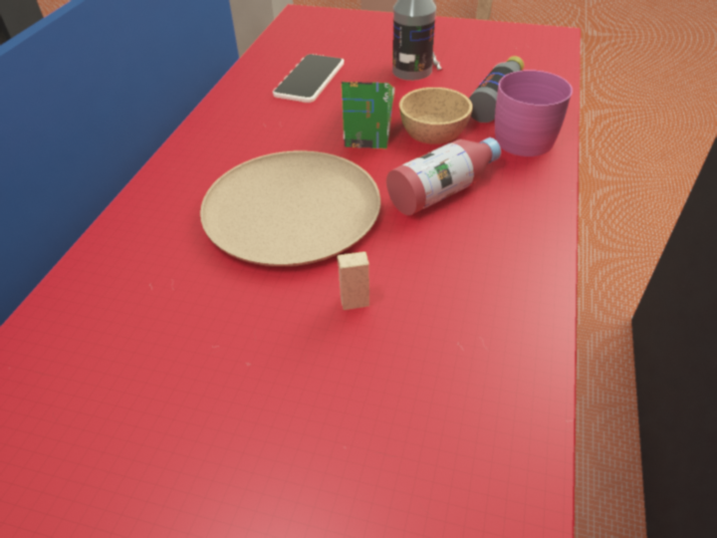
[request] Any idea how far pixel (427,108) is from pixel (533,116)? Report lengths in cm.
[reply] 18.0
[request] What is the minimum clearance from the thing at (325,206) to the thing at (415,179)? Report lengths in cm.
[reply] 1.0
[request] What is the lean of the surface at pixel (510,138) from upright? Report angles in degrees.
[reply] 8
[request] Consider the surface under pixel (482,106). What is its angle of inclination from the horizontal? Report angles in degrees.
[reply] 90
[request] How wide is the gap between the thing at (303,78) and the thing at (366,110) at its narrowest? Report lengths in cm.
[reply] 5.0
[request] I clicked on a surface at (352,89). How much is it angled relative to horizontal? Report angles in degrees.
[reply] 90
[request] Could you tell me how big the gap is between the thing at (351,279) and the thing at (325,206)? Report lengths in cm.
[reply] 5.0
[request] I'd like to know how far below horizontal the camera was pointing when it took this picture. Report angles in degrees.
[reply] 45
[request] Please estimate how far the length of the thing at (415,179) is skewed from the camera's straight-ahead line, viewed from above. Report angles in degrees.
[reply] 56
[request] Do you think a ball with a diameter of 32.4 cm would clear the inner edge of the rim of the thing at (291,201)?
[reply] no
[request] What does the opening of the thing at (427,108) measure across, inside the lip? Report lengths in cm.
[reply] 9.5
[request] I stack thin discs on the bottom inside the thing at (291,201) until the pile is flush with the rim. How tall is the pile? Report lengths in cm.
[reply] 1.3
